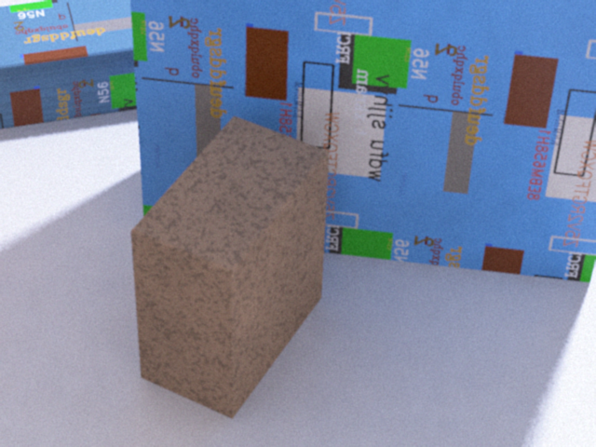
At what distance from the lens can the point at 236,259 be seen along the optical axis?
540 millimetres

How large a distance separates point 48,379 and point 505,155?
195 millimetres

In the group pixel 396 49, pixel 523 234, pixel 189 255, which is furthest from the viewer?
pixel 523 234

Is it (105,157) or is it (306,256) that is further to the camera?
(105,157)

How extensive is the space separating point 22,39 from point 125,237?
4.21 inches

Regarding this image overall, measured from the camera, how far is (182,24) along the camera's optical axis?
1.911 ft

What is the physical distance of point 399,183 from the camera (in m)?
0.623

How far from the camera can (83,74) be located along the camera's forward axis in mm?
697

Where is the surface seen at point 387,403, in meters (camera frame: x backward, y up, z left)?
(-0.600, -0.069, -0.034)

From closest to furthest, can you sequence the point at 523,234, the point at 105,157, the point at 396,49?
the point at 396,49 → the point at 523,234 → the point at 105,157

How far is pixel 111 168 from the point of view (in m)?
0.691

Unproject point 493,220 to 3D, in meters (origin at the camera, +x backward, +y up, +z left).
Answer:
(-0.630, 0.001, -0.078)

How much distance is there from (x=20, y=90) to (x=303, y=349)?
0.596 ft

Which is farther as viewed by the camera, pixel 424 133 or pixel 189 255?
pixel 424 133

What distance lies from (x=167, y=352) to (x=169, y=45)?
115 millimetres

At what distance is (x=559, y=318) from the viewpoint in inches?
24.94

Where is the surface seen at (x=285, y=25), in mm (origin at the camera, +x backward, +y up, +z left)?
(-576, 73, 5)

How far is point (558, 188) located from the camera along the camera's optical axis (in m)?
0.614

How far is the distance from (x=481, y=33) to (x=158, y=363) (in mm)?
172

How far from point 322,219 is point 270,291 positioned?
0.041 meters

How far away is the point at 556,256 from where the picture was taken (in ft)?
2.098

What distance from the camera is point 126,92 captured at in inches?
27.97
